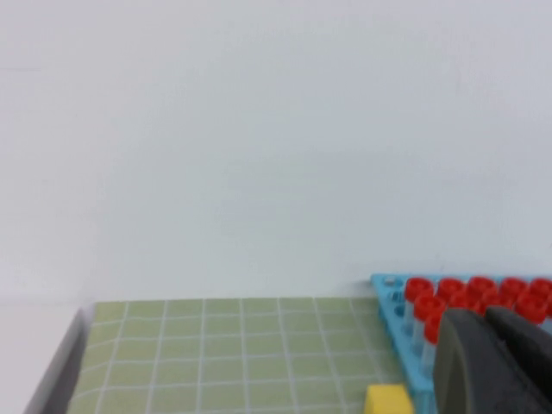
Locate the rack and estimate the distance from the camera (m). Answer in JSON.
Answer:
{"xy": [391, 302], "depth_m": 0.636}

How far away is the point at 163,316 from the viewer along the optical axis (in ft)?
2.275

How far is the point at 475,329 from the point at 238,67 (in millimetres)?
540

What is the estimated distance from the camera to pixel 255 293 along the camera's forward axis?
2.386 feet

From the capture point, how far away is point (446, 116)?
624 millimetres

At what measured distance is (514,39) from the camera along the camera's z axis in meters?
0.592

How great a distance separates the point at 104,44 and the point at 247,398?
417 mm

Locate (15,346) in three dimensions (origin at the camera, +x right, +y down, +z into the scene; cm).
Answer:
(-31.3, 16.0, 63.2)

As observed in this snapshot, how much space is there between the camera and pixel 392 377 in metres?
0.592

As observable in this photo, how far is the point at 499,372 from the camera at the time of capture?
0.086 metres

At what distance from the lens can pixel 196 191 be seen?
0.662 metres

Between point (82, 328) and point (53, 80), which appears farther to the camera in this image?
point (82, 328)

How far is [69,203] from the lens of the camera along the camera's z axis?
0.662m

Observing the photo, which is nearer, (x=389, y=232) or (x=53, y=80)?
(x=53, y=80)

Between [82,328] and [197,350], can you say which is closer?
[197,350]

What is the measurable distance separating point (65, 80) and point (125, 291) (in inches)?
11.17

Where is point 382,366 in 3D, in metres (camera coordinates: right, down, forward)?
(0.120, 0.177, 0.609)

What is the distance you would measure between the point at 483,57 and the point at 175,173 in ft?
1.265
